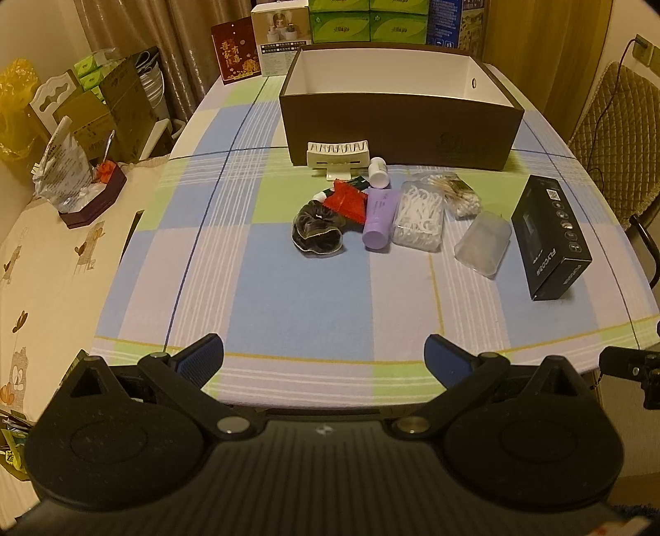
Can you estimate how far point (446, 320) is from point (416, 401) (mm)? Estimated: 90 millimeters.
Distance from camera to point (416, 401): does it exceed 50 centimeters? no
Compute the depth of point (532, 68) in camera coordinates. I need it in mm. The camera is 659 millimeters from point (532, 68).
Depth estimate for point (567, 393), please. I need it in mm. It's about 64 millimeters away.
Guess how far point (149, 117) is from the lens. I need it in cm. That's 120.1 centimeters.
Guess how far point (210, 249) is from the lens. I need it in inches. Close to 14.5 inches.
